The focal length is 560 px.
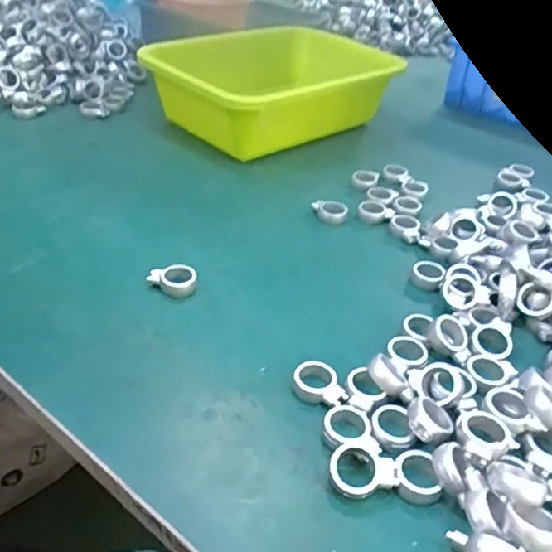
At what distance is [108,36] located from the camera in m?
0.740

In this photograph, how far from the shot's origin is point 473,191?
0.553 meters

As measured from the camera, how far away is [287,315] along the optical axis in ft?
1.279

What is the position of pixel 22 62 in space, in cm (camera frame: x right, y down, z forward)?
(-29.6, -24.9, 65.7)

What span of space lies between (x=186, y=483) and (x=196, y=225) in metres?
0.238

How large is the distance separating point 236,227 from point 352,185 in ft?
0.452

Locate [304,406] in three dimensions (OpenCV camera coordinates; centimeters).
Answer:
(1.7, 7.5, 32.5)

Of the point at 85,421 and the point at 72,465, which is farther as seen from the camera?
the point at 72,465

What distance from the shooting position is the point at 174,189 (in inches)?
20.53

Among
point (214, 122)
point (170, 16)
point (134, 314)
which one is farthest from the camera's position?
point (170, 16)

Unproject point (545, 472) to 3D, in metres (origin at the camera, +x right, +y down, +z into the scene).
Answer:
(0.142, 0.103, 0.295)

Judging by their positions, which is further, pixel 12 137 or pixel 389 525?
pixel 12 137

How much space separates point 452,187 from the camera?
552 mm

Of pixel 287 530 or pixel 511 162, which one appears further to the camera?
pixel 511 162

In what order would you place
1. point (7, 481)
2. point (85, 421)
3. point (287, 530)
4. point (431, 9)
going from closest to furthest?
point (287, 530) < point (85, 421) < point (7, 481) < point (431, 9)

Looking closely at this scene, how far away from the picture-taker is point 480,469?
0.919 feet

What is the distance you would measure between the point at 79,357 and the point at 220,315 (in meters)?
0.093

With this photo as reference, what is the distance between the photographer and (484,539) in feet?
0.809

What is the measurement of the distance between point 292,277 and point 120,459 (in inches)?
7.44

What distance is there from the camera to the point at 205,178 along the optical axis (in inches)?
21.37

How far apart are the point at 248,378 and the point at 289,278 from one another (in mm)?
110

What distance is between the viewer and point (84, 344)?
354 mm

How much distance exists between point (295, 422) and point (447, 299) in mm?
161
